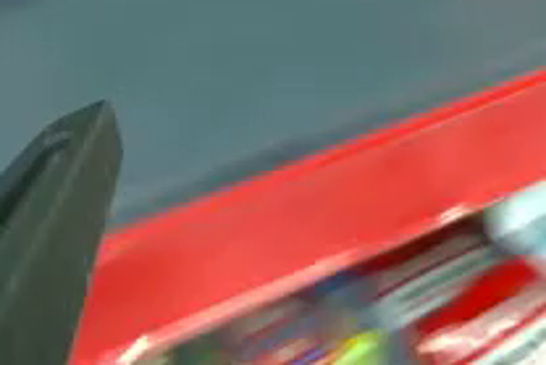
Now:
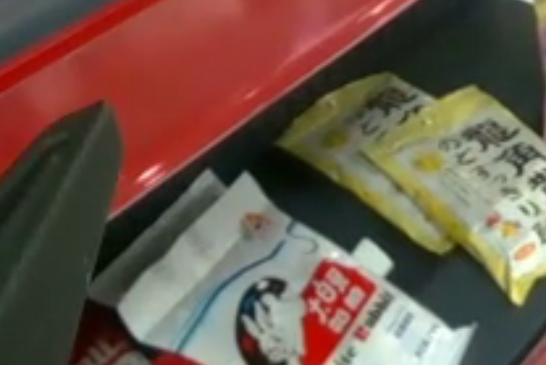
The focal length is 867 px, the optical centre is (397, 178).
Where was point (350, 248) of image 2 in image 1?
out of view
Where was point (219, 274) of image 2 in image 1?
out of view
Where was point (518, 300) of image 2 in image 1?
out of view
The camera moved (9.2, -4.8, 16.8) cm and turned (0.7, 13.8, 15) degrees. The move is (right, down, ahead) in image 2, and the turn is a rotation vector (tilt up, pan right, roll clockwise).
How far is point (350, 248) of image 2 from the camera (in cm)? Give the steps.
Match in image 1: out of view, so can't triangulate
Depth ≈ 67.7 cm
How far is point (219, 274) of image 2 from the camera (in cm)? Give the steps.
Match in image 1: out of view, so can't triangulate
Depth ≈ 60.4 cm
